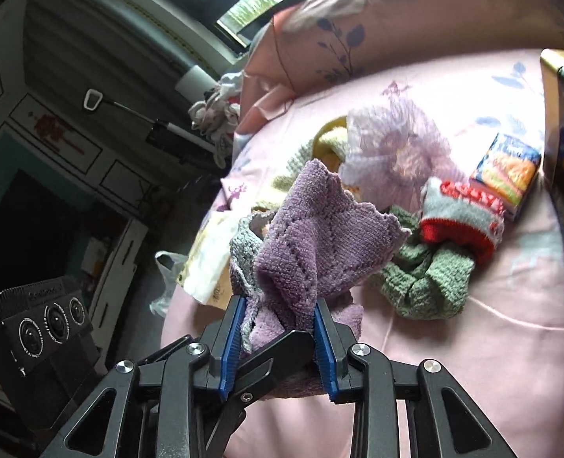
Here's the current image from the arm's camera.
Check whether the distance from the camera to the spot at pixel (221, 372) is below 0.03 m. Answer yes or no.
no
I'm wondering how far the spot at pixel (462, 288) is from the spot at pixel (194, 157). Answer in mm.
1365 mm
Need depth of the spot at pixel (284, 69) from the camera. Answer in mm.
507 mm
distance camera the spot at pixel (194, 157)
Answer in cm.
126.2 cm
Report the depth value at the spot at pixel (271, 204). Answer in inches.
9.8 in
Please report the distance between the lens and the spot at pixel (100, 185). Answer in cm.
174.2 cm
